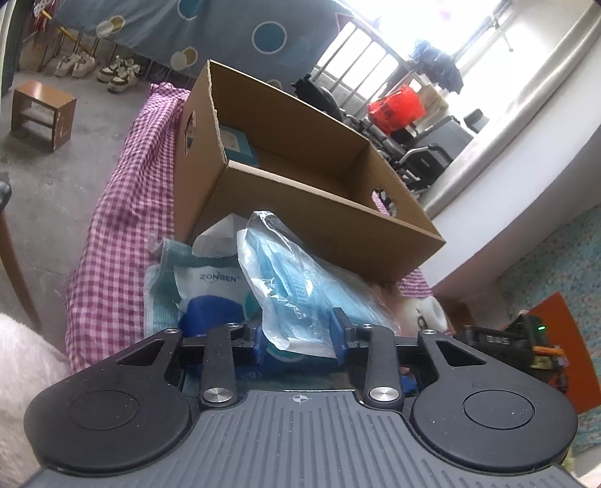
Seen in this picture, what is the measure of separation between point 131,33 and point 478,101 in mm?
2367

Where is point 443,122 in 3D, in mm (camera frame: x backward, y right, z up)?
(-1631, 963, 864)

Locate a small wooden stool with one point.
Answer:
(41, 111)

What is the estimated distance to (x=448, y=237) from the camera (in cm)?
113.5

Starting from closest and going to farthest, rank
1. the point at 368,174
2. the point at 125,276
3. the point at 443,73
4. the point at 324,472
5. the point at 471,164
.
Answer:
1. the point at 324,472
2. the point at 125,276
3. the point at 368,174
4. the point at 471,164
5. the point at 443,73

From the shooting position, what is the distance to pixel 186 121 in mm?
319

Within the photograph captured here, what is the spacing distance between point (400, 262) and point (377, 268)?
4.2cm

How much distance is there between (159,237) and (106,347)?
12.3 cm

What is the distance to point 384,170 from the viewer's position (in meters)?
0.523

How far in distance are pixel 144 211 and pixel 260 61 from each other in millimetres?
1644

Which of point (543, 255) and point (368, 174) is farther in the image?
point (543, 255)

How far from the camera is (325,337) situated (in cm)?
15.1

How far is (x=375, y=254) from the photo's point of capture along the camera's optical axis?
359 millimetres

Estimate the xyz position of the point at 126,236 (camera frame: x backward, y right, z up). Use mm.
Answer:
(-226, -163, 12)

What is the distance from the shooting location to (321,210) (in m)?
0.254

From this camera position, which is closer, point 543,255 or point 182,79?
point 543,255

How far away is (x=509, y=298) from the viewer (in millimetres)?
1236

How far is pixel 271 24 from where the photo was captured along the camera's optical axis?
127.4 cm
